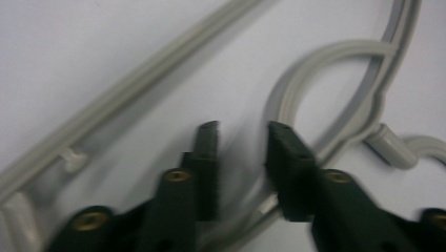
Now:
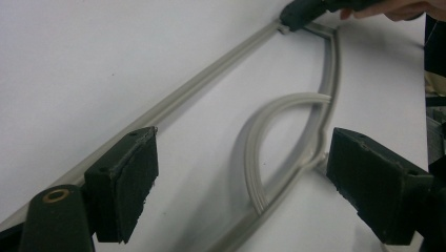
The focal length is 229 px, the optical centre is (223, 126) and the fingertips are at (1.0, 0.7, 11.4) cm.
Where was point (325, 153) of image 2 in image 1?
[380, 124]
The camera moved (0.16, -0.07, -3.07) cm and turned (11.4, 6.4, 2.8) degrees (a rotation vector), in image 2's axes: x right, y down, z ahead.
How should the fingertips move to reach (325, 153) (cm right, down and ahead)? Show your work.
Same point in image 1: (380, 124)
Lens distortion: small
Without the rotation = (380, 124) rotated by (-11.4, -6.4, -2.8) degrees = (348, 162)
Disparity in x = 348 - 325 = 23 px
Pixels from centre = 348 - 223 = 125 px
Depth = (focal length * move right - pixels from centre * move ahead) / disparity = (229 * 0.16 - 125 * (-3.07)) / 23 = (36.64 - (-383.75)) / 23 = 420.39 / 23 = 18.3 cm
Right of the camera = (x - centre x) * depth / focal length = (325 - 223) * 18.3 / 229 = 8.2 cm
Down from the camera = (y - centre y) * depth / focal length = (153 - 126) * 18.3 / 229 = 2.2 cm
From the fingertips = (right, down, depth) - fingertips = (8.2, 2.2, 18.3) - (1.0, 0.7, 11.4) = (7.2, 1.5, 6.9) cm
Would closing now pinch that exact spot? no
